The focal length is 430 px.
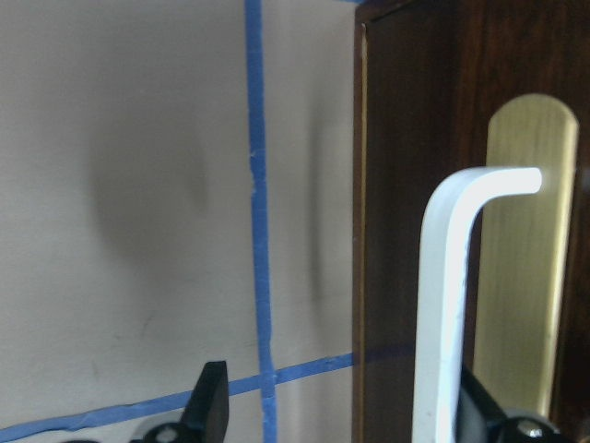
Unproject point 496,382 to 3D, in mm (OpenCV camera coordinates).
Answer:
(73, 58, 156)

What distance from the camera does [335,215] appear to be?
0.284 metres

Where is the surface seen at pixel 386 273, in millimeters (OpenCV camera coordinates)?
(53, 30, 255)

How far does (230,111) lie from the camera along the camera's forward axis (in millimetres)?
248

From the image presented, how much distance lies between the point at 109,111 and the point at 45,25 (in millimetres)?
48

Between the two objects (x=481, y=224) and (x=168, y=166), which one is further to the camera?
(x=168, y=166)

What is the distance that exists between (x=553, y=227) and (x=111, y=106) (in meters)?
0.210

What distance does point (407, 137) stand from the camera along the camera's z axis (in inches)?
8.70

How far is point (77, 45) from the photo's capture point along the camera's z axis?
21.5cm

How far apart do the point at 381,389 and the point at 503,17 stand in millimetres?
217

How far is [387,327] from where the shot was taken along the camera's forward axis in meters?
0.260

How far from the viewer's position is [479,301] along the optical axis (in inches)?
6.31

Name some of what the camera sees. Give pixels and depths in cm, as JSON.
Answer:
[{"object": "silvery handle", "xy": [442, 305], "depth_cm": 13.2}]

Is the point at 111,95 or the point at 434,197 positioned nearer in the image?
the point at 434,197

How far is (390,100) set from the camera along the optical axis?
0.232m

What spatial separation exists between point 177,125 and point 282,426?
0.211 metres

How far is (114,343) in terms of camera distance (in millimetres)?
245

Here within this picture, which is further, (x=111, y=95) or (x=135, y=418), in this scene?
(x=135, y=418)
